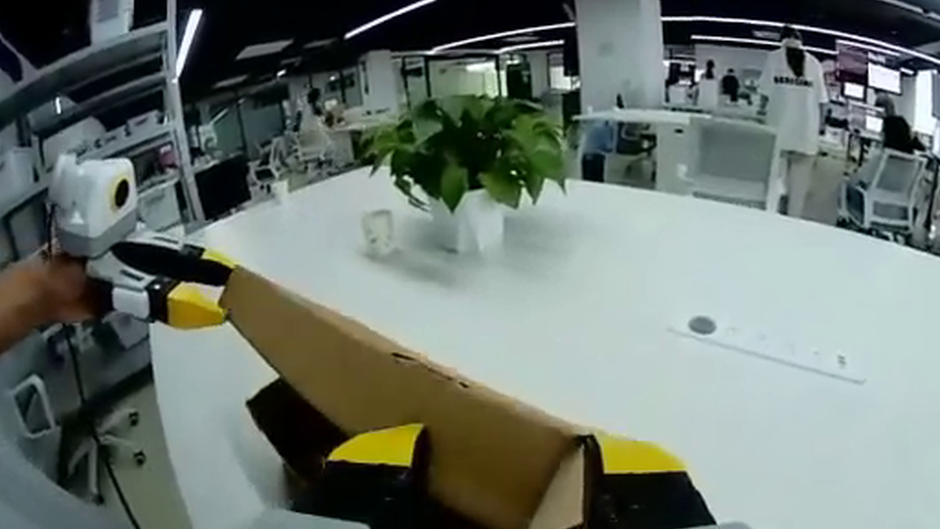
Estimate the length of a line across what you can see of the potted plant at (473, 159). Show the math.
True size: about 24.1 cm
Edges: (425, 101), (513, 207)
Size in the image = sqrt((513 - 425)^2 + (207 - 101)^2) = 138 px
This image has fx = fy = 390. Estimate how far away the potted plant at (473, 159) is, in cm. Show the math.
Depth = focal length * true size / size in the image = 390 * 24.1 / 138 = 68.1 cm
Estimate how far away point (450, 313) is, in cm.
56.3
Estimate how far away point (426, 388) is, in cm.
12.2
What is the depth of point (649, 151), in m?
4.057
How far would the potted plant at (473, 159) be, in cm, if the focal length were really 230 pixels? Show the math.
Depth = focal length * true size / size in the image = 230 * 24.1 / 138 = 40.2 cm
